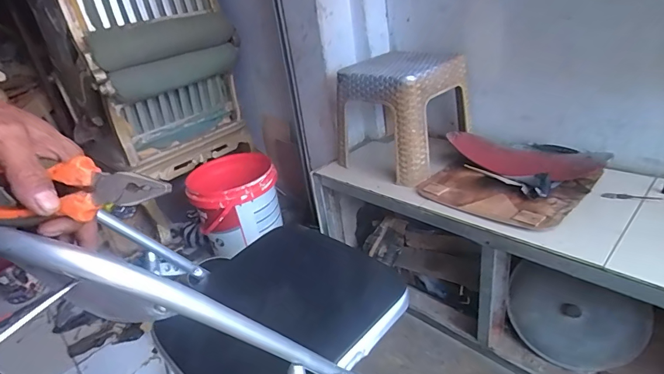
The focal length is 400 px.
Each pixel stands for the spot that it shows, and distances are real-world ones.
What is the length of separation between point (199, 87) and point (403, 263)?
3.534 ft

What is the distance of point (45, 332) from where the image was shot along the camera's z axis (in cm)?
129.3

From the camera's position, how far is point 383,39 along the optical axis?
1.296 meters

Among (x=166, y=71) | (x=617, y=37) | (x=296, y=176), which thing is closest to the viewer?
(x=617, y=37)

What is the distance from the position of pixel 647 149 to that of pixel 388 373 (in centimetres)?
85.7

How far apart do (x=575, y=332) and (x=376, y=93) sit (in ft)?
2.443

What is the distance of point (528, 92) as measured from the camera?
115.4 cm

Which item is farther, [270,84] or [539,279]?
[270,84]

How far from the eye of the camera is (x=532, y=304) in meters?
0.964

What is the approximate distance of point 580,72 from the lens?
1.039 metres

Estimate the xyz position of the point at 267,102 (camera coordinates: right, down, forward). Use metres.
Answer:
(-0.267, -0.352, 1.649)

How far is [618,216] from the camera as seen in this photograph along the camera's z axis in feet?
2.751

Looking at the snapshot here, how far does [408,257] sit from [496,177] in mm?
397

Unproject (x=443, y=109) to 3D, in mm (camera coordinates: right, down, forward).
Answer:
(346, -241, 1229)

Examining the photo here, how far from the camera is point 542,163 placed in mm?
1001

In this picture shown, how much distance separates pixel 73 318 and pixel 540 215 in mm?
1423

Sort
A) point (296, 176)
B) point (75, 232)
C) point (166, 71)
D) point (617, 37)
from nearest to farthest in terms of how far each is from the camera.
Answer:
point (75, 232) → point (617, 37) → point (166, 71) → point (296, 176)

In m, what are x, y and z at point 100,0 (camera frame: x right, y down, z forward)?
(-0.763, -0.617, 1.307)

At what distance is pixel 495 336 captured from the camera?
103.3 centimetres

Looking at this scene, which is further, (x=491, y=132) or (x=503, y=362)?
(x=491, y=132)

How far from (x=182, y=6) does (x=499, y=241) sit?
134.1cm

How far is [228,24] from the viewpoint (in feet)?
5.057

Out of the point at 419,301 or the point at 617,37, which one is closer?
the point at 617,37
